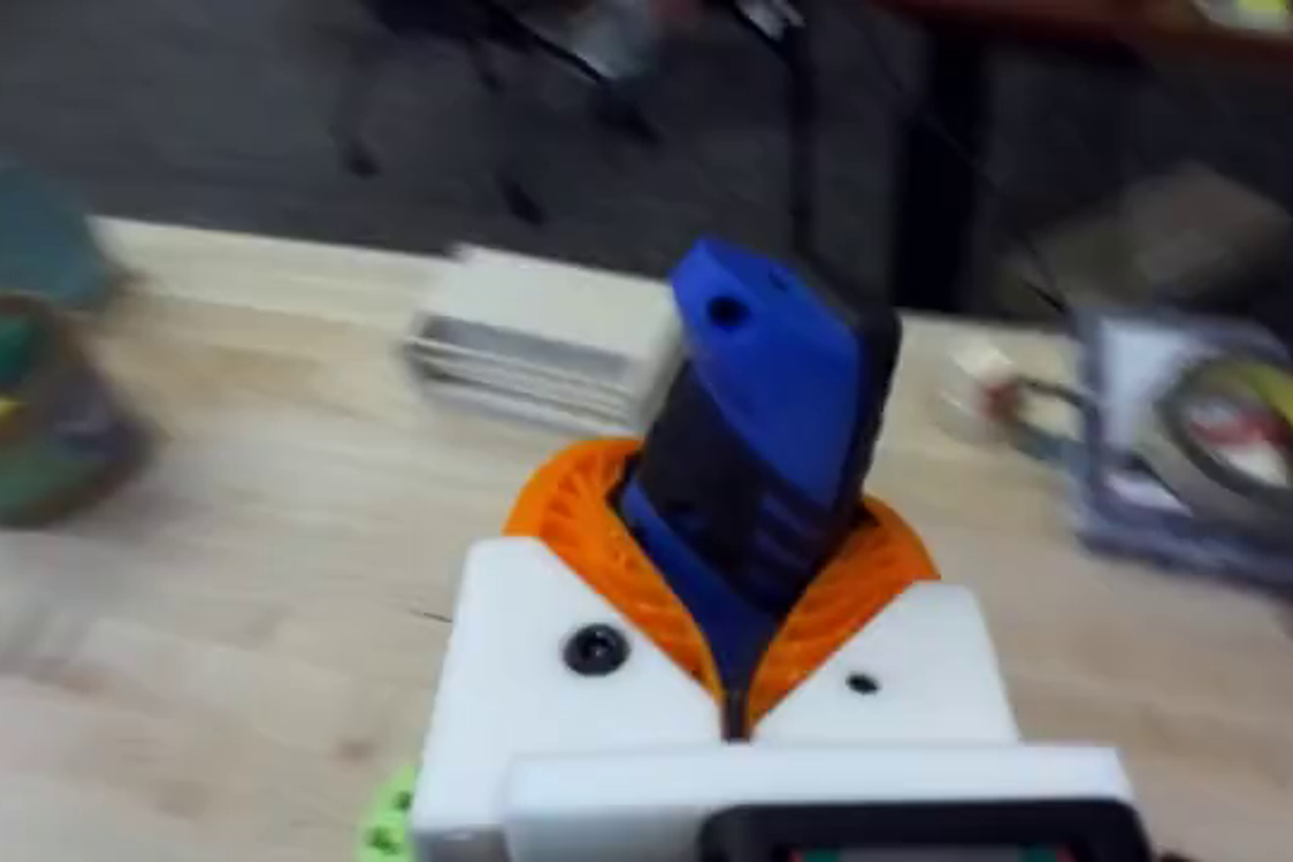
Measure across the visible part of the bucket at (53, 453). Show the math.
Actual span: about 14.4 cm
Edge pixels: (46, 302), (46, 523)
Apparent span = 523 - 302 = 221 px
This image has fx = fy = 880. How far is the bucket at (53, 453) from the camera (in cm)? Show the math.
Depth = focal length * actual span / apparent span = 880 * 14.4 / 221 = 57.3 cm
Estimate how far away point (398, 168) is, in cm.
243.1
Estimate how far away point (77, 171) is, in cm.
249.5
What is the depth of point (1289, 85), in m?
2.530
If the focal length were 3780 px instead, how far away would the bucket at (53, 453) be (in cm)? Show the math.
Depth = focal length * actual span / apparent span = 3780 * 14.4 / 221 = 246.3 cm
